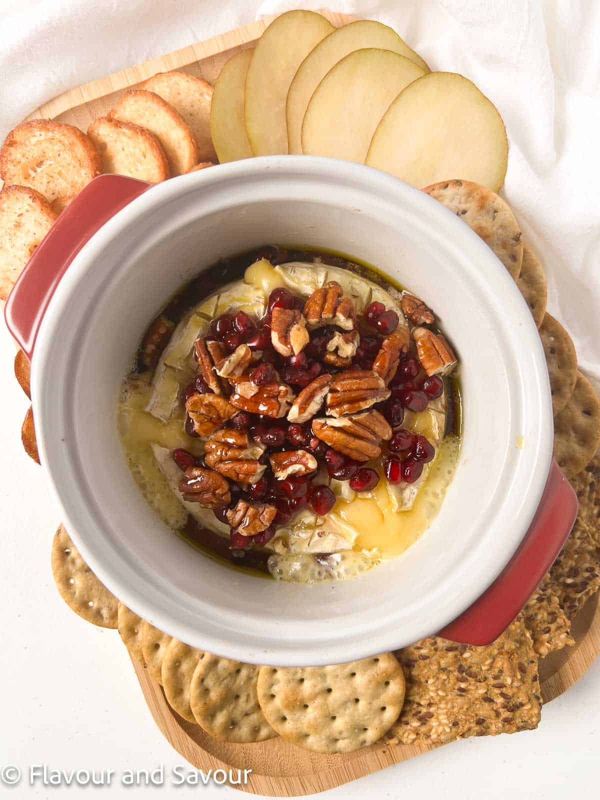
1. In this picture, how far from the camera is the round cracker at (333, 702)?
About 12.6 inches
2. Is it the case that the sliced pear at (278, 77) is closer to the camera than the pecan half at (354, 434)?
No
3. From this vantage point, how far off is the toasted baguette slice at (187, 105)?
About 13.1 inches
4. Compute the depth of the red dish handle at (521, 566) in camera coordinates.
About 10.1 inches
5. Give me the range from the camera to pixel (269, 545).
About 11.4 inches
6. Could you check if the seeded cracker at (470, 688) is closer to the camera than 7 inches?
No
